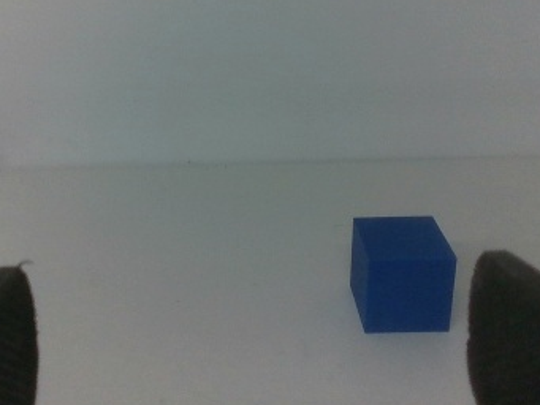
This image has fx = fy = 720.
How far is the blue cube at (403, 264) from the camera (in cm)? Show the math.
Real size ≈ 6.9 cm
Edges: (403, 217), (403, 331)
Apparent size = 331 - 217 = 114 px
Depth = focal length · real size / apparent size = 720 · 6.9 / 114 = 43.6 cm
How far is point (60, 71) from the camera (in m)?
0.628
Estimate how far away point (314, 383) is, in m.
0.393
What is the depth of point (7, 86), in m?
0.633
